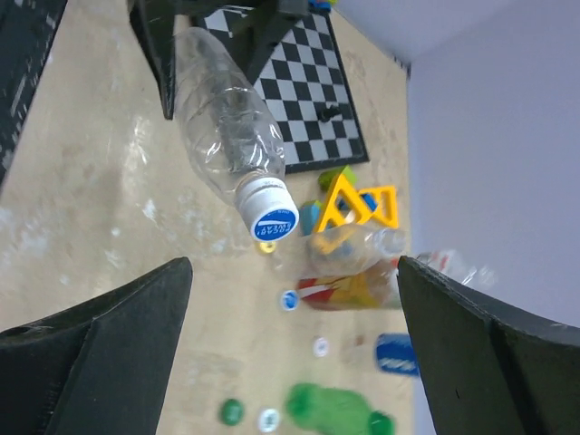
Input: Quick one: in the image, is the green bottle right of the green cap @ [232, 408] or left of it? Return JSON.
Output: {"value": "right"}
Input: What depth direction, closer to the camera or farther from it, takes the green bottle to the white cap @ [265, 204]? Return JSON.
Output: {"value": "closer"}
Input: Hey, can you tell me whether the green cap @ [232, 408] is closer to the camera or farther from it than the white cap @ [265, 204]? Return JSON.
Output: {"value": "farther"}
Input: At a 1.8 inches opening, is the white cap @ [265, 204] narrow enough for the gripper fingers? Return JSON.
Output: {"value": true}
